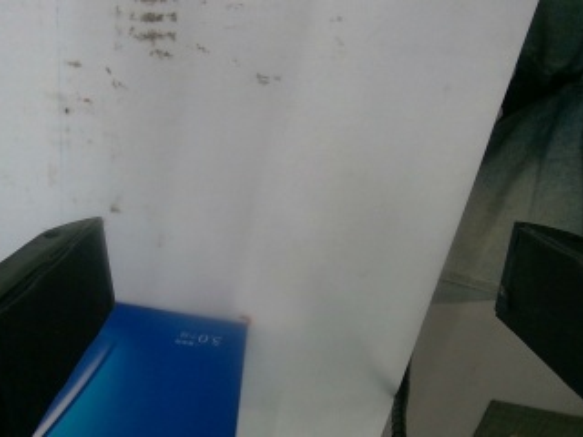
Which is the more faraway one, the blue box at pixel (x=152, y=374) or the spot at pixel (x=259, y=355)? The spot at pixel (x=259, y=355)
what is distance of the spot at pixel (x=212, y=414) to the camera About 0.234 m
How far back from the lens is the spot at pixel (x=261, y=297)? About 0.318 m
Quick check: how far is the blue box at pixel (x=152, y=374) from the spot at pixel (x=261, y=297)? About 0.101 m
